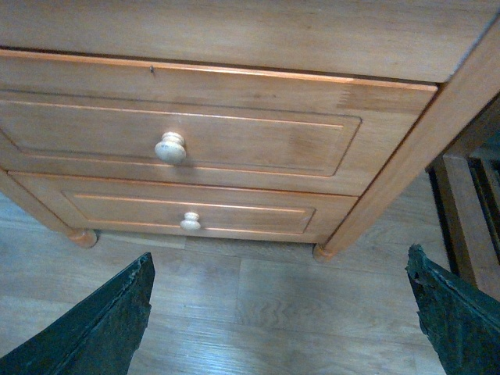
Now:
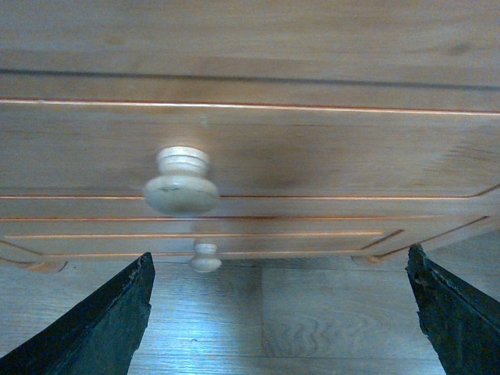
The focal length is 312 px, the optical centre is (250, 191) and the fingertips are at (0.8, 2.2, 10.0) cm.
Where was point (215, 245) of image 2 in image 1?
[197, 214]
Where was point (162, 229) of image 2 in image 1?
[163, 194]
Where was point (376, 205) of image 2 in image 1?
[280, 180]
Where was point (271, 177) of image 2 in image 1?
[214, 153]
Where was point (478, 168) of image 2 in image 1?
[313, 152]
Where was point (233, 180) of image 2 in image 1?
[196, 154]
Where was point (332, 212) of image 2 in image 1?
[258, 184]
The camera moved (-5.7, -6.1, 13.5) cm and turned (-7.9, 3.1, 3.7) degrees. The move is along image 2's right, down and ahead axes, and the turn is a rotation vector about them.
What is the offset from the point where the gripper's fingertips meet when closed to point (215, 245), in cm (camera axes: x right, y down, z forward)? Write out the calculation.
Match in image 1: (197, 214)
Lens distortion: small
Without the rotation = (197, 214) rotated by (7.9, -3.1, -3.7) degrees = (180, 175)
Shift in y = 175 - 245 = -70 px
Pixels from centre = 175 - 191 = -16 px
Depth = (focal length * move down - pixels from centre * move ahead) / shift = (312 * (-6.1) - (-16) * 13.5) / (-70) = (-1903.2 - (-216)) / (-70) = -1687.2 / (-70) = 24.1 cm
Right of the camera = (x - centre x) * depth / focal length = (215 - 250) * 24.1 / 312 = -2.7 cm
Down from the camera = (y - centre y) * depth / focal length = (245 - 191) * 24.1 / 312 = 4.2 cm
Offset = (right, down, depth) - fingertips = (-2.7, 4.2, 24.1) - (0.8, 2.2, 10.0) = (-3.5, 2.0, 14.1) cm
Would closing now pinch that exact spot? no
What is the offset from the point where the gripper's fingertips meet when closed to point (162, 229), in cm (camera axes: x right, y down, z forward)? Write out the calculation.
Match in image 1: (163, 194)
Lens distortion: small
Without the rotation = (163, 194) rotated by (7.9, -3.1, -3.7) degrees = (143, 157)
Shift in y = 157 - 229 = -72 px
Pixels from centre = 157 - 191 = -34 px
Depth = (focal length * move down - pixels from centre * move ahead) / shift = (312 * (-6.1) - (-34) * 13.5) / (-72) = (-1903.2 - (-459)) / (-72) = -1444.2 / (-72) = 20.1 cm
Right of the camera = (x - centre x) * depth / focal length = (162 - 250) * 20.1 / 312 = -5.7 cm
Down from the camera = (y - centre y) * depth / focal length = (229 - 191) * 20.1 / 312 = 2.4 cm
Offset = (right, down, depth) - fingertips = (-5.7, 2.4, 20.1) - (0.8, 2.2, 10.0) = (-6.5, 0.2, 10.1) cm
Would closing now pinch that exact spot? no
